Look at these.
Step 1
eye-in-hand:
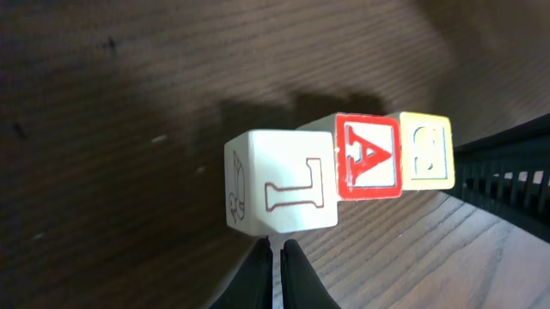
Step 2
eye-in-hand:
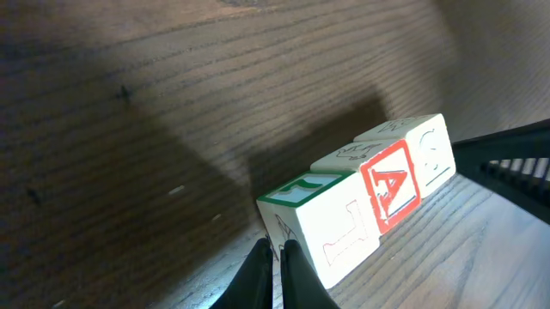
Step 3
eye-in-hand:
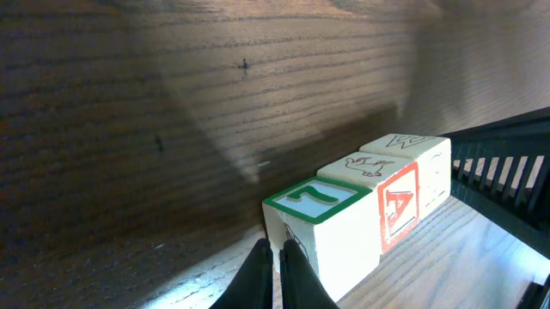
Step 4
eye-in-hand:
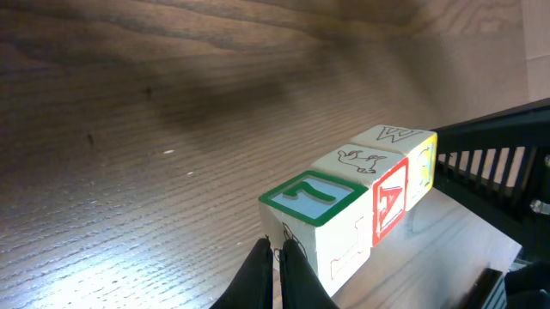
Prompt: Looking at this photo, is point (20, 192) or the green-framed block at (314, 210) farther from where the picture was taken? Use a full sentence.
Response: Between point (20, 192) and the green-framed block at (314, 210), the one lying at greater depth is point (20, 192).

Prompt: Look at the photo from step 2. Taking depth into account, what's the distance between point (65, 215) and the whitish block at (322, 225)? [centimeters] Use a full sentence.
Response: The estimated distance from the whitish block at (322, 225) to point (65, 215) is 8 cm.

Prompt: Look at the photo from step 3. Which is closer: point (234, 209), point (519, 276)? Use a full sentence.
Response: Of point (234, 209) and point (519, 276), the lower depth value goes to point (234, 209).

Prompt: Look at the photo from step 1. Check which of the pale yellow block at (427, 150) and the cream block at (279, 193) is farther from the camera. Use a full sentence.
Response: Of the two, the pale yellow block at (427, 150) and the cream block at (279, 193), the farther is the pale yellow block.

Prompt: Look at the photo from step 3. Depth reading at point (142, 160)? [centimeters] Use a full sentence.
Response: The scene depth at point (142, 160) is 8 cm.

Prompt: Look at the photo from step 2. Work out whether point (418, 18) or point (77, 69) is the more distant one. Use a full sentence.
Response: Of point (418, 18) and point (77, 69), the camera is farther from point (418, 18).

